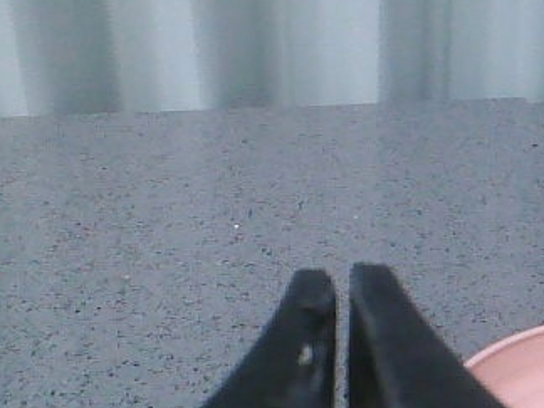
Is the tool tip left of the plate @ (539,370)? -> yes
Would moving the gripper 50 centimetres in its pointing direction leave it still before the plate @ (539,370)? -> no
